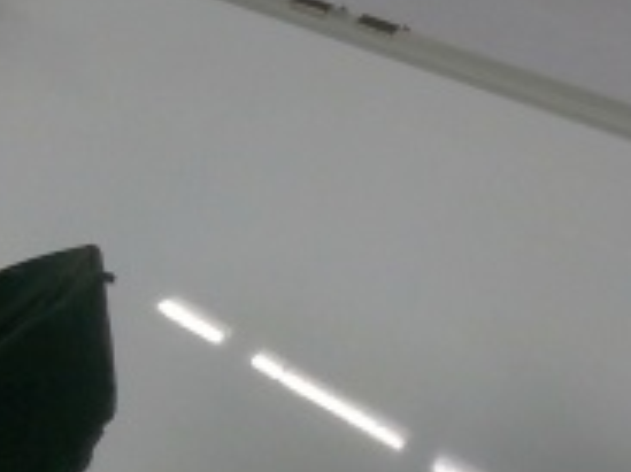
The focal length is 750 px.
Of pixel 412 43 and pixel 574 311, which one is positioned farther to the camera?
pixel 412 43

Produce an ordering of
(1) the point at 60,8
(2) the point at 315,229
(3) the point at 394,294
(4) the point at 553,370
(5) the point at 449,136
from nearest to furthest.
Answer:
(4) the point at 553,370
(3) the point at 394,294
(2) the point at 315,229
(5) the point at 449,136
(1) the point at 60,8

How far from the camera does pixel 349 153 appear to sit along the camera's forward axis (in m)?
0.27

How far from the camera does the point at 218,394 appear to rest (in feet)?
0.68

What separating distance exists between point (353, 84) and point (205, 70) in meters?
0.06

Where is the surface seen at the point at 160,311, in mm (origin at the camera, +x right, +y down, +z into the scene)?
(-45, 22, 228)

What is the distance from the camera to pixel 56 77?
31.1 cm

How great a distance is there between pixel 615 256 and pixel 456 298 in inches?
2.06

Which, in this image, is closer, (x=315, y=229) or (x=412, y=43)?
(x=315, y=229)

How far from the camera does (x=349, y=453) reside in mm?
191

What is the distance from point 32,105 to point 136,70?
0.134 ft

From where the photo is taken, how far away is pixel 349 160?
0.26m

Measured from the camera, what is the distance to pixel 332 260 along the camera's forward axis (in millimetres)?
234

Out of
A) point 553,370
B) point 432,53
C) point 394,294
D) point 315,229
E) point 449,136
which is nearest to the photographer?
point 553,370

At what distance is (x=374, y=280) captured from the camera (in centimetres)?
22.7

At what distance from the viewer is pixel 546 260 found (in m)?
0.23

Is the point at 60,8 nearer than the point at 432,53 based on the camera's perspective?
No

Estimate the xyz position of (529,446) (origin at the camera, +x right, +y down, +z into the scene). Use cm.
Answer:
(5.5, 5.4, 18.7)

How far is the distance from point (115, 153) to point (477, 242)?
5.25 inches

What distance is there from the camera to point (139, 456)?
197 mm

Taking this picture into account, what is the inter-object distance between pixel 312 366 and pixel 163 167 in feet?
0.33

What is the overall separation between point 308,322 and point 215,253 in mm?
41

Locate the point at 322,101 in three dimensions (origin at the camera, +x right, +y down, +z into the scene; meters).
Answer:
(0.003, -0.051, 0.286)
